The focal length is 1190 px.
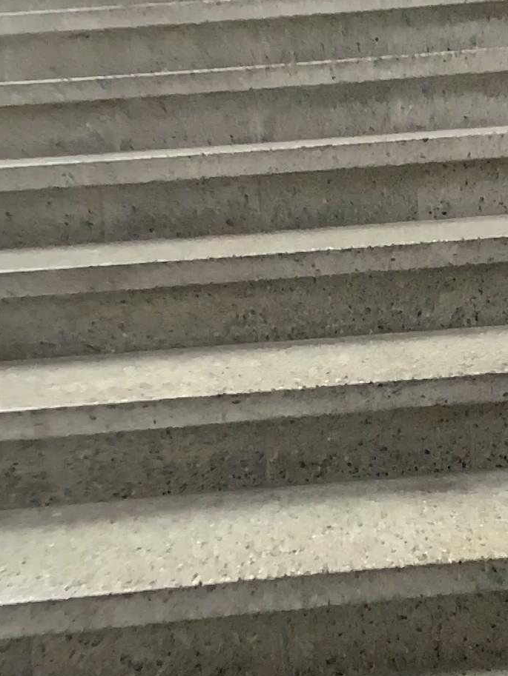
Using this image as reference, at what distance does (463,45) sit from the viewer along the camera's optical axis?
2637 mm

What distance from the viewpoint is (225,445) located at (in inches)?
69.9

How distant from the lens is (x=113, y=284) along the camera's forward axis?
2029 millimetres

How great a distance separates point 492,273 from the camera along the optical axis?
6.50ft

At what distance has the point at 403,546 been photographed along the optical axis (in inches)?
58.8

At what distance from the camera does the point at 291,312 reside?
2.02m

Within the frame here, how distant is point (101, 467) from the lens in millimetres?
1770

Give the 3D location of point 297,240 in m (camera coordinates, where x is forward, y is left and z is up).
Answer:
(2.00, -0.07, 0.17)

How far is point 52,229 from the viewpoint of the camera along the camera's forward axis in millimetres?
2289

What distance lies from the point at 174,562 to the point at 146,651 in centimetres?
11

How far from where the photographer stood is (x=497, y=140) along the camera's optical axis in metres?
2.25

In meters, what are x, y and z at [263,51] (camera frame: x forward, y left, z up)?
(2.71, -0.02, 0.66)

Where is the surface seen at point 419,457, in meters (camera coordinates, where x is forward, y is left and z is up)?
(1.75, -0.25, -0.18)
